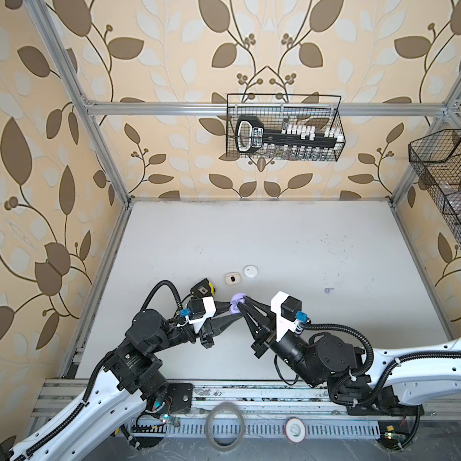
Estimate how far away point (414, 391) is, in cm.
58.9
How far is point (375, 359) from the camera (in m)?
0.506
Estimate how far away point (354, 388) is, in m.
0.500
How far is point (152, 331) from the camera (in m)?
0.513
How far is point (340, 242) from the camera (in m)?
1.086
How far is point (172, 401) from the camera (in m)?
0.742
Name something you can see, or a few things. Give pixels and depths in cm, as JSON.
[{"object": "white earbud charging case", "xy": [251, 271], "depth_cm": 98.4}, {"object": "grey tape roll", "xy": [220, 406], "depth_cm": 70.5}]
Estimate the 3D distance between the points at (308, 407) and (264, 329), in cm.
37.7
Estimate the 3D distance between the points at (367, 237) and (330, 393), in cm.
71.2
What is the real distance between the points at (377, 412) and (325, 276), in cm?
40.6
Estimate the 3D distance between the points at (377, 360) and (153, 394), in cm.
48.1
